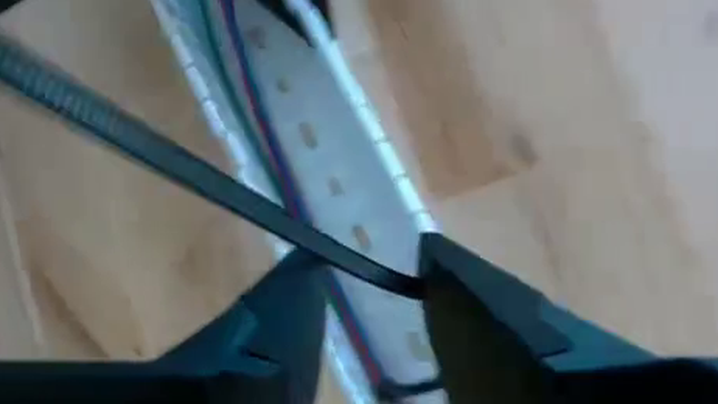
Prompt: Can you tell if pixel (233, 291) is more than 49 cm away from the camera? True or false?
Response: false

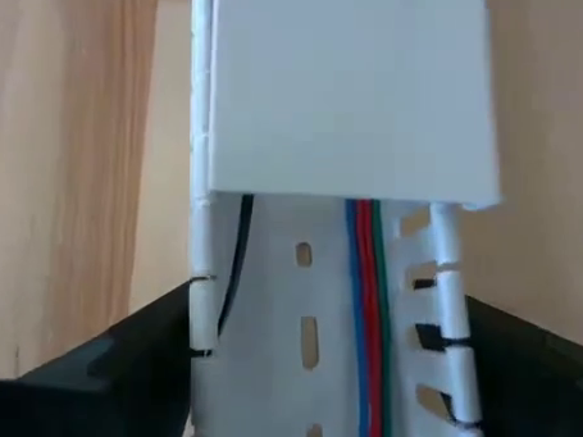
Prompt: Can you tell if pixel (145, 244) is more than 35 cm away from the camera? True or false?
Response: false

